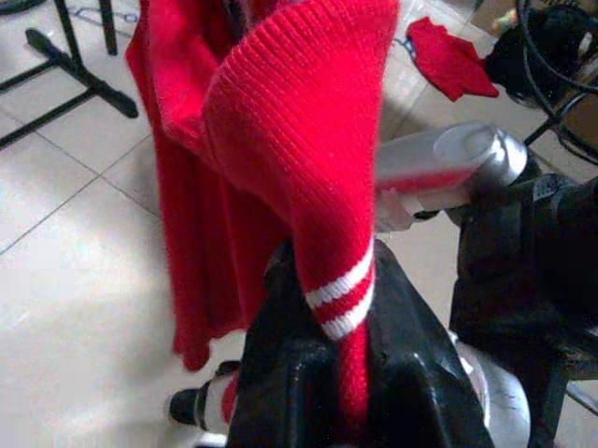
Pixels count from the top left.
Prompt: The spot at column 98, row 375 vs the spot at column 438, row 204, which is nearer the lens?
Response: spot at column 438, row 204

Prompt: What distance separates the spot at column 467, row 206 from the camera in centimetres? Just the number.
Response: 33.9

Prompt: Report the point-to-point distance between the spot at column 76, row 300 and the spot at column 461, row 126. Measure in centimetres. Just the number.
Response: 78.6

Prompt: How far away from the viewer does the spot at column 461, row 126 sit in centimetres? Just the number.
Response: 34.7

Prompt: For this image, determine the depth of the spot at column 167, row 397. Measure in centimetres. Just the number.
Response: 73.9

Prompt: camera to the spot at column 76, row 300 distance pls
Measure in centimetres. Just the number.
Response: 77.0

